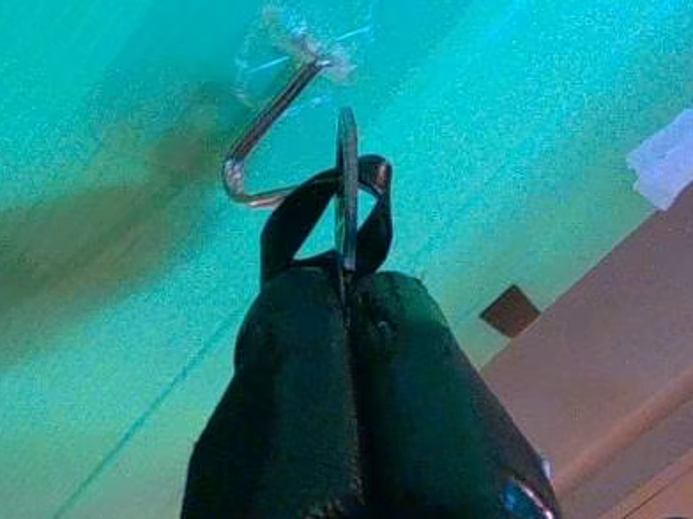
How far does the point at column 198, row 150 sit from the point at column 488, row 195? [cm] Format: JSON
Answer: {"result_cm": 11.4}
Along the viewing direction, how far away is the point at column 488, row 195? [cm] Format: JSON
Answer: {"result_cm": 20.3}
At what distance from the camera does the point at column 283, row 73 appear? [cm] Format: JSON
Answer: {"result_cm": 10.5}
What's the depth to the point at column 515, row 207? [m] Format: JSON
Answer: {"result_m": 0.226}
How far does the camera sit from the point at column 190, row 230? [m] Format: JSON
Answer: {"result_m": 0.120}
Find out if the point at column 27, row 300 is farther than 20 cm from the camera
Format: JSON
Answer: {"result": false}
